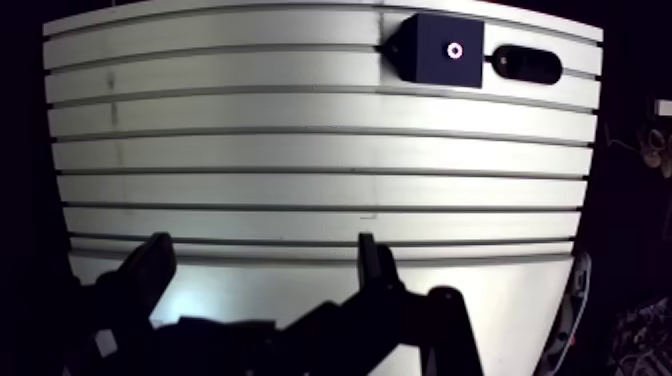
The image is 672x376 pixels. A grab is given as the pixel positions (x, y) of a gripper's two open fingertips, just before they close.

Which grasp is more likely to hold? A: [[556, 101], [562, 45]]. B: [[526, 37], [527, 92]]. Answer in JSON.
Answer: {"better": "B", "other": "slips"}

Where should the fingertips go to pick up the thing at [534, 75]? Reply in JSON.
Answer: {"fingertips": [[526, 88], [528, 40]]}

